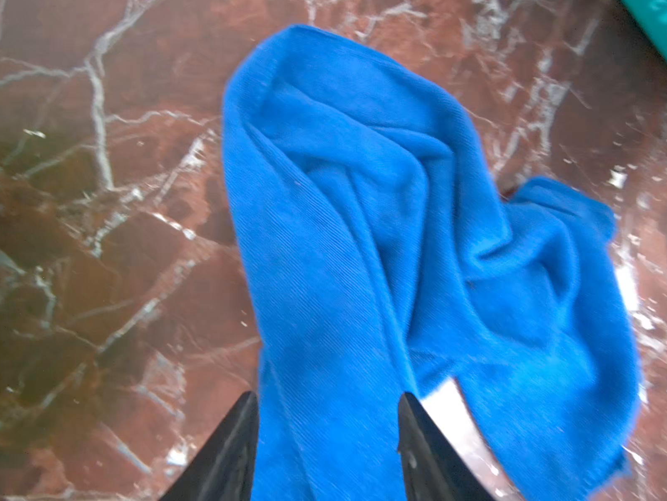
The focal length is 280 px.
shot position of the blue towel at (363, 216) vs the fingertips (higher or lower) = Higher.
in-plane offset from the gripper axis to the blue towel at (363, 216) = 1 in right; 1 in up.
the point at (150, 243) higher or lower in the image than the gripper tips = Higher.
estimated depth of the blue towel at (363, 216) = 7 in.
